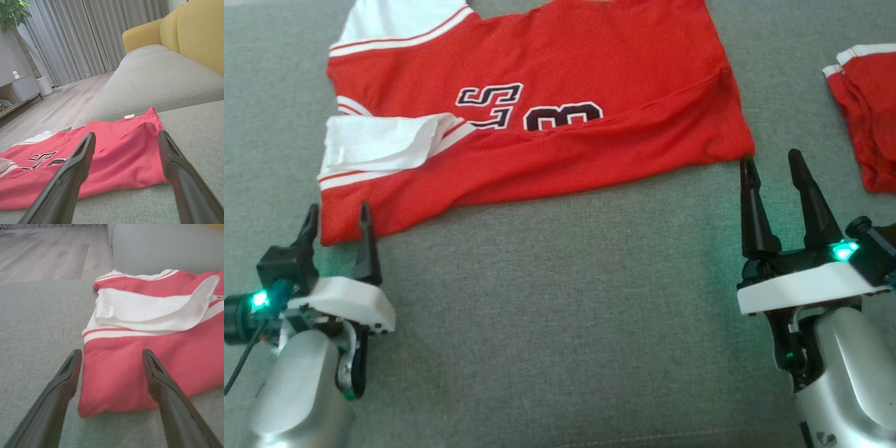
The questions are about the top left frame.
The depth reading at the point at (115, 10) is 3.16 meters.
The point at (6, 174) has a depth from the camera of 0.28 meters.
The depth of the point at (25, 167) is 0.30 meters.
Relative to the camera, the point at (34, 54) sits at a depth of 3.65 meters.
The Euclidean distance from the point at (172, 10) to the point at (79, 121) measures 2.63 meters.
